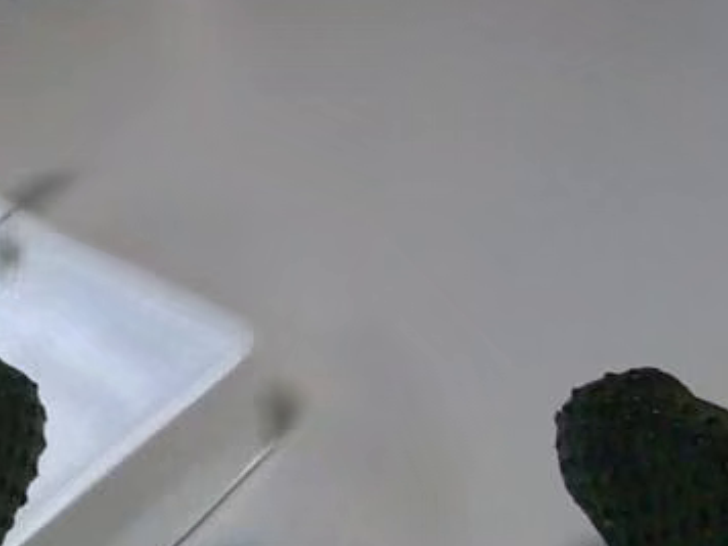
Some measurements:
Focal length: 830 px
What's the distance from my viewpoint to the surface at (x=168, y=422)?
It's 172 millimeters away.

I need to know which is nearer the camera, the surface at (x=293, y=385) or the surface at (x=166, y=538).
The surface at (x=166, y=538) is closest.

Need depth of the surface at (x=358, y=491) from the camera.
It's about 182 millimeters away.

distance camera the surface at (x=397, y=446)
It's 191 millimeters away.

How much distance separates the camera from the surface at (x=614, y=485)?
It's 97 millimeters away.

